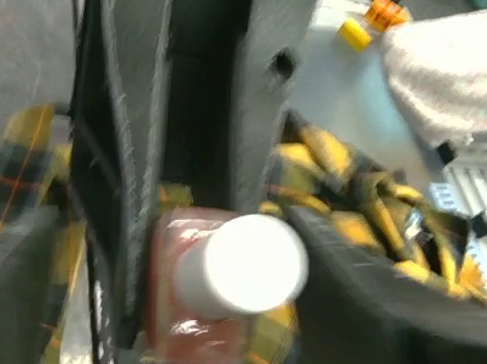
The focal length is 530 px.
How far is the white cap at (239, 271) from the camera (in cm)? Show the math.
Physical span ≈ 1.4 cm
Opposite edges: (224, 224), (254, 313)
Span in the image = √((254 - 224)² + (313 - 224)²) = 94 px
Depth = focal length · physical span / span in the image = 530 · 1.4 / 94 = 7.9 cm
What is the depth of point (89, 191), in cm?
17.3
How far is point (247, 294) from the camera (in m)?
0.082
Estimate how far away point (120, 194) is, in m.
0.138
